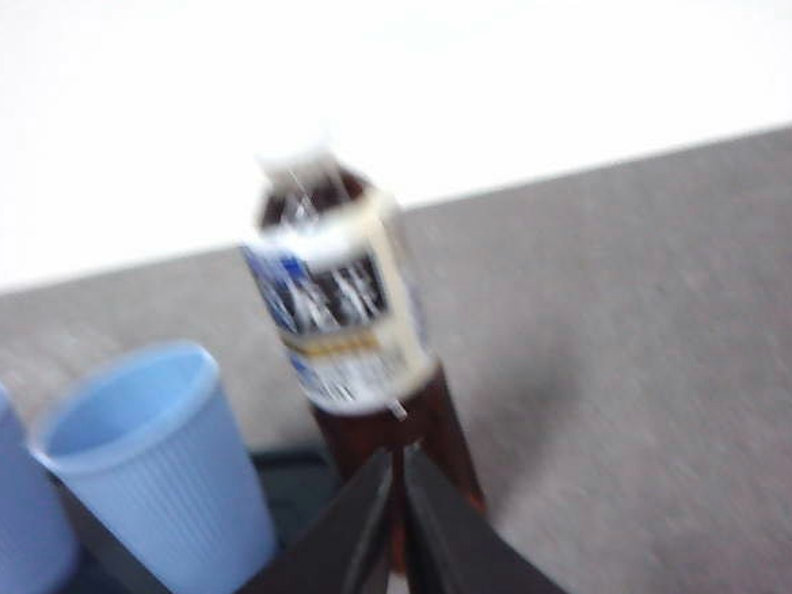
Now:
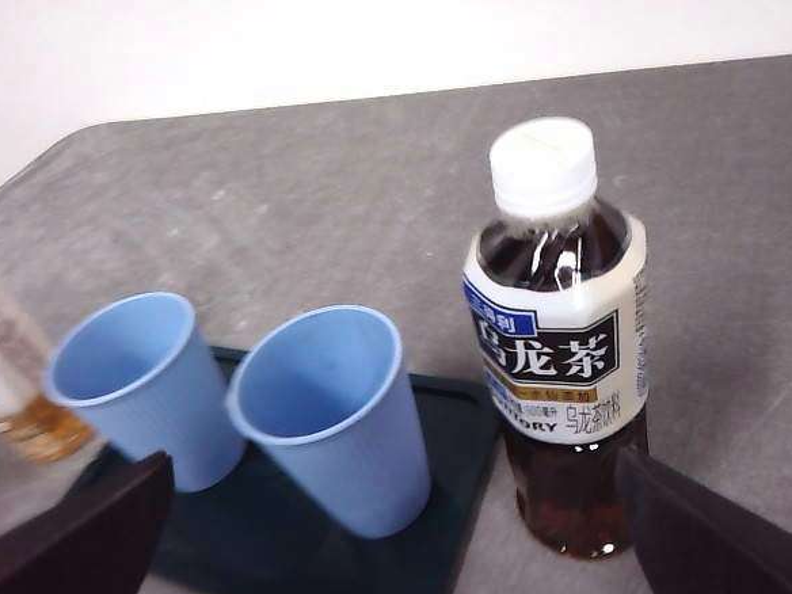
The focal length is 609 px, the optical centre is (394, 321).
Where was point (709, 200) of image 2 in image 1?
[514, 274]
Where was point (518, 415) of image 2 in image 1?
[321, 389]
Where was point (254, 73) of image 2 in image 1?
[110, 236]
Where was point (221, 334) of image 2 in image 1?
hidden
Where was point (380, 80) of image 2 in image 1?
[232, 230]
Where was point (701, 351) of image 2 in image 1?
[520, 381]
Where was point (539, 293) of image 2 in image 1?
[300, 237]
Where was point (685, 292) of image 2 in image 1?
[502, 340]
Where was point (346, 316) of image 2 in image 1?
[171, 369]
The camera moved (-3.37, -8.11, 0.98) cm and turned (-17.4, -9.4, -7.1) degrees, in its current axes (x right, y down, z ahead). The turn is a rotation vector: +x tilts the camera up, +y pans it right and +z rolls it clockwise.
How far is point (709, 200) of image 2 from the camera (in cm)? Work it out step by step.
In image 1: (514, 274)
Lens distortion: small
With the camera's turn undone = (514, 274) rotated by (17.4, 9.4, 7.1) degrees = (654, 94)
Parallax in y = 94 − 200 = -106 px
Pixels from centre = 94 − 321 = -227 px
Depth = (focal length × move down − pixels from centre × move ahead) ÷ parallax = (609 × (-8.11) − (-227) × 0.98) ÷ (-106) = (-4938.99 − (-222.46)) ÷ (-106) = -4716.53 ÷ (-106) = 44.5 cm
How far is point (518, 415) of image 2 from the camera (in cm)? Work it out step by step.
In image 1: (321, 389)
Lens distortion: small
With the camera's turn undone = (321, 389) rotated by (17.4, 9.4, 7.1) degrees = (425, 199)
Parallax in y = 199 − 415 = -216 px
Pixels from centre = 199 − 321 = -122 px
Depth = (focal length × move down − pixels from centre × move ahead) ÷ parallax = (609 × (-8.11) − (-122) × 0.98) ÷ (-216) = (-4938.99 − (-119.56)) ÷ (-216) = -4819.43 ÷ (-216) = 22.3 cm
